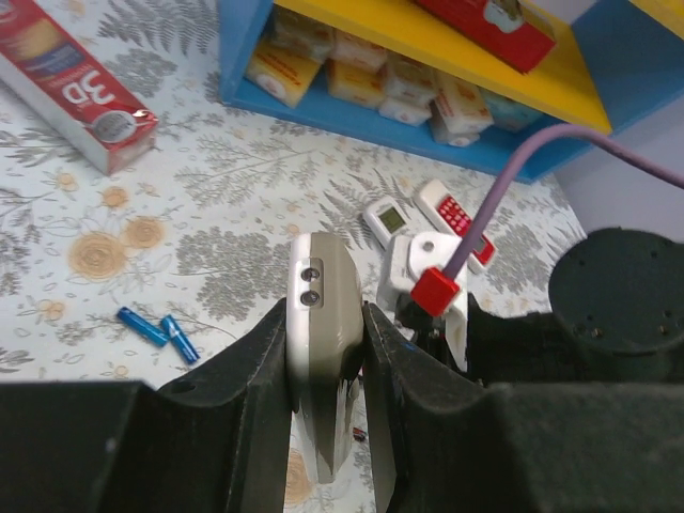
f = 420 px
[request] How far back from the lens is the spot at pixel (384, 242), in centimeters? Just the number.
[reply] 46.4
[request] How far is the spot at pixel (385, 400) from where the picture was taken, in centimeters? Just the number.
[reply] 8.7
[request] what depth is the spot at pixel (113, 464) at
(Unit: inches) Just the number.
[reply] 1.3
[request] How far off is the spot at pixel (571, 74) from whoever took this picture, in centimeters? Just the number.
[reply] 56.6
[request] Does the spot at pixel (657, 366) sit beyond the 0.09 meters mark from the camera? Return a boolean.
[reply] true
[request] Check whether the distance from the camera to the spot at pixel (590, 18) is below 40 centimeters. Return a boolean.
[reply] false
